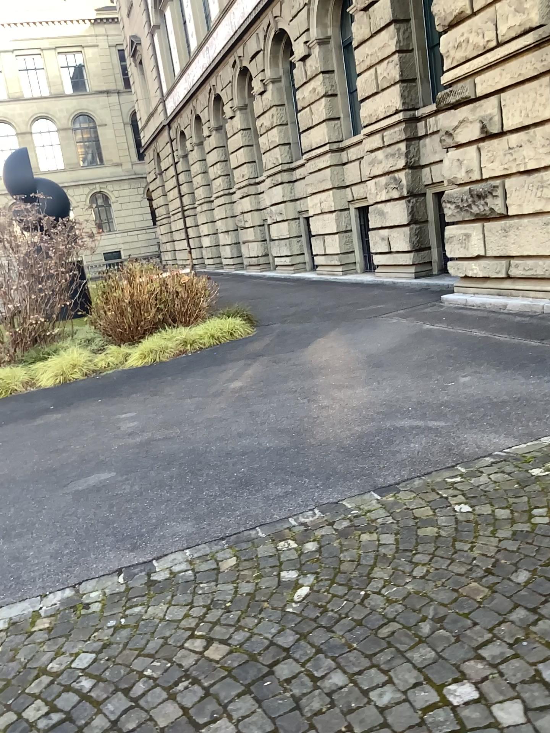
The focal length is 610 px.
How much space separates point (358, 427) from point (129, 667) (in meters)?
2.63

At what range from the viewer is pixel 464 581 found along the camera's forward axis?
8.32ft

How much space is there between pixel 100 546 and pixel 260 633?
1.33 m

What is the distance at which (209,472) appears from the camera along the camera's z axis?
4.23 meters

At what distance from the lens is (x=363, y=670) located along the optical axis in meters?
2.15

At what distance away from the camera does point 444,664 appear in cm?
211

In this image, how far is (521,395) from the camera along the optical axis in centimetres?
463

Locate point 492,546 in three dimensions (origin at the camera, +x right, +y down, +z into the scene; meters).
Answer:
(0.98, 0.84, 2.75)

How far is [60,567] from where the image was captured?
10.7 ft

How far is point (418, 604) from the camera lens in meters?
2.44

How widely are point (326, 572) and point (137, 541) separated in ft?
3.84

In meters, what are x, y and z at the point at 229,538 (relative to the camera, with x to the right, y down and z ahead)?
(-0.24, 0.96, 3.26)

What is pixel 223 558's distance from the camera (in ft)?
10.0

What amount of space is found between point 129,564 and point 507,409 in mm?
2804

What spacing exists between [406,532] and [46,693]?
1706mm

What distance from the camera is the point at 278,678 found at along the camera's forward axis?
219cm

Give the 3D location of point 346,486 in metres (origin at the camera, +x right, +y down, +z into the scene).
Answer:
(0.43, 0.76, 3.64)
